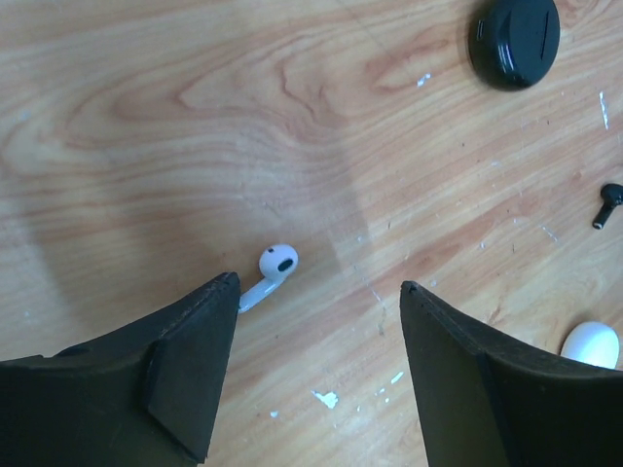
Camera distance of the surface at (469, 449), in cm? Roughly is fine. About 8 cm.
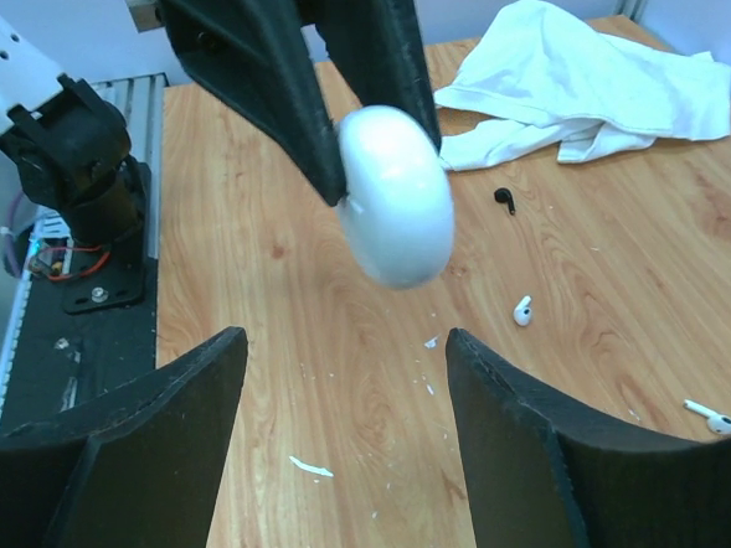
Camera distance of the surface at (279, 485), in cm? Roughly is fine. About 33 cm.
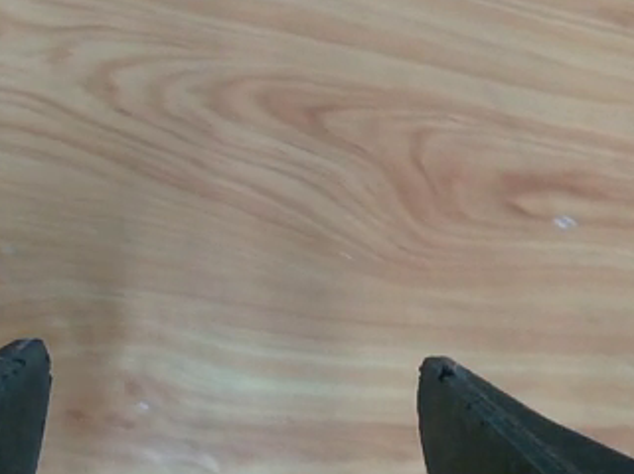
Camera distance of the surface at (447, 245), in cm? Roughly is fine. About 29 cm.
